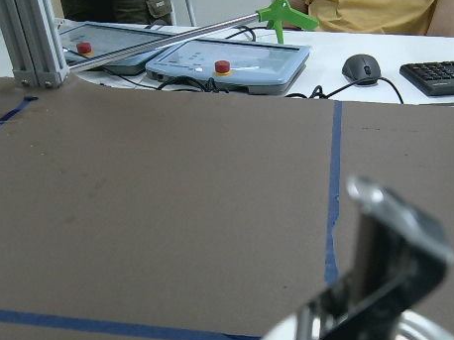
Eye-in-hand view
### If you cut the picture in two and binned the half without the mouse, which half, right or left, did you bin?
Left

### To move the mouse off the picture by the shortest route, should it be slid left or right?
Right

